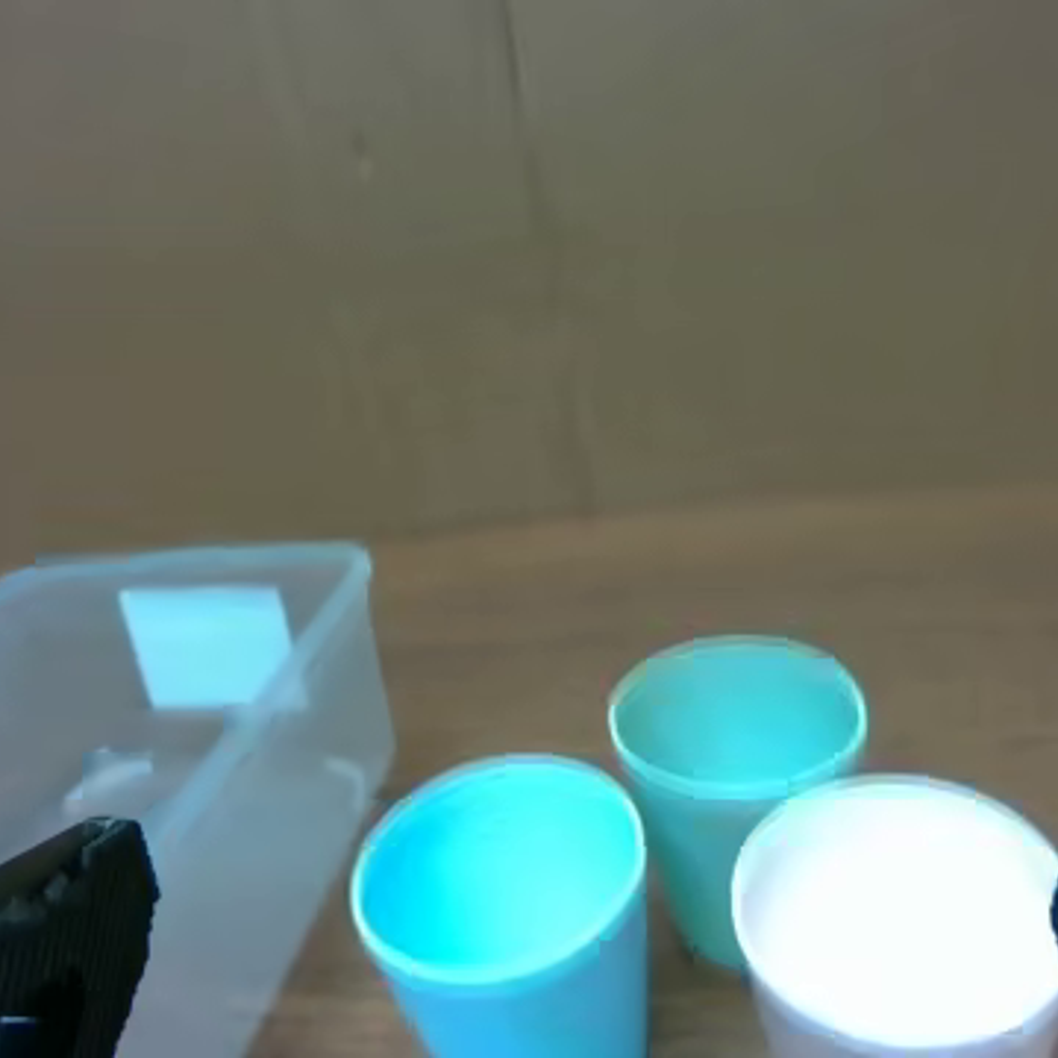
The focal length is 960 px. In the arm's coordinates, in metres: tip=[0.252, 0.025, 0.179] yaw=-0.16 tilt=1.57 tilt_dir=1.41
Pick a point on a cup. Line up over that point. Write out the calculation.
Cup: at (739, 709)
Going straight down, the gripper lands: below the image
Error right in the image: about 0.030 m
Error up in the image: about 0.202 m
Image right, in the arm's axes = (cos(yaw), sin(yaw)) = (cos(-0.16), sin(-0.16)) = (0.987, -0.159)
Image up, in the arm's axes = (-sin(yaw), cos(yaw)) = (0.159, 0.987)
Move = error right * image right + error up * image up = 0.030 * (0.987, -0.159) + 0.202 * (0.159, 0.987) = (0.062, 0.195) m
Target = tip + move = (0.252, 0.025) + (0.062, 0.195) = (0.314, 0.220) m
Length of the move = sqrt(0.062^2 + 0.195^2) = 0.205 m
Lined up before the move (within 0.02 m)? 0.205 >= 0.02, so no
